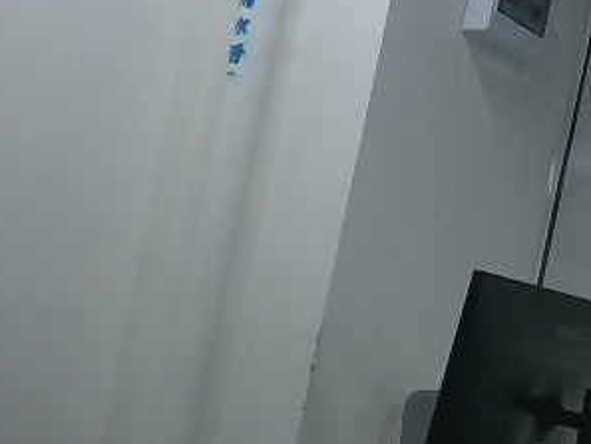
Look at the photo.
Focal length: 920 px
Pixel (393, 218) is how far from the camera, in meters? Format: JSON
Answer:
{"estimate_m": 2.511}
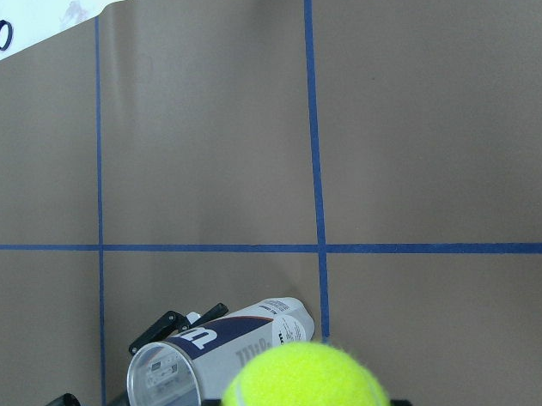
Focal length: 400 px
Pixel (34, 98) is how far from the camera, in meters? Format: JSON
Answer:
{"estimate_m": 0.775}
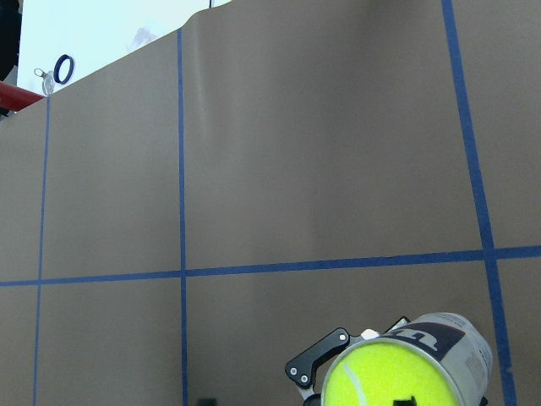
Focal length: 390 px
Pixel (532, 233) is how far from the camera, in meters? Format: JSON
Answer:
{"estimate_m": 0.352}
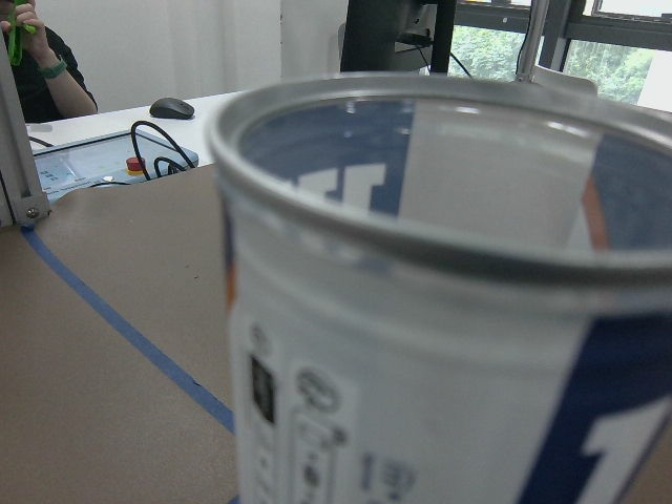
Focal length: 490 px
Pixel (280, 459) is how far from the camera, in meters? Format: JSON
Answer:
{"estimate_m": 0.158}
